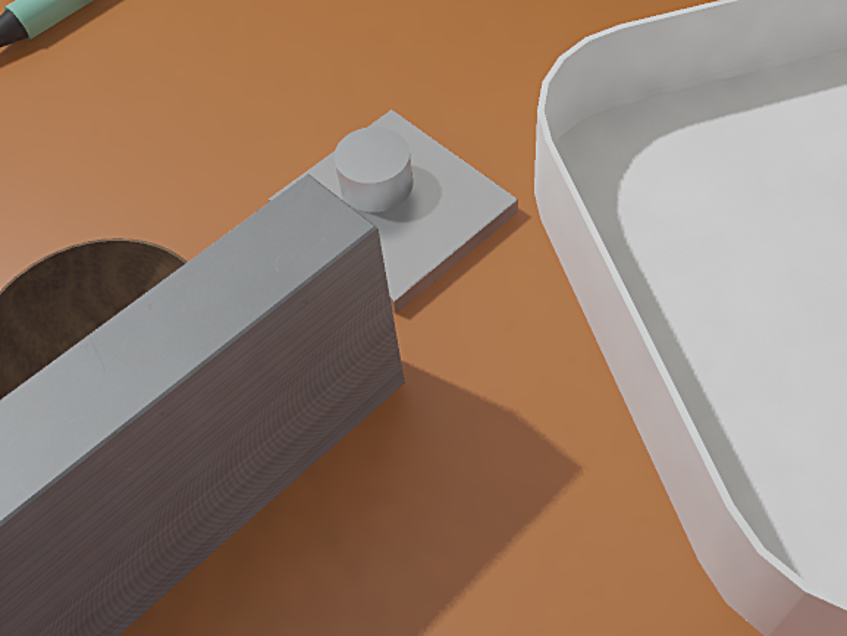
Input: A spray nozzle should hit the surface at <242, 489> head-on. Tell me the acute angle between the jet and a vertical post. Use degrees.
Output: 90
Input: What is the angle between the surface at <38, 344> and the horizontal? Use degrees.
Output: 53
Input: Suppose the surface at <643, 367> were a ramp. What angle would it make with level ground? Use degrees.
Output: 90
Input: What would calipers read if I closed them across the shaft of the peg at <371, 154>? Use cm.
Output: 3.1
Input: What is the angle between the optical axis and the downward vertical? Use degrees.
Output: 34
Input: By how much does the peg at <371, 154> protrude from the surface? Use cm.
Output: 1.8
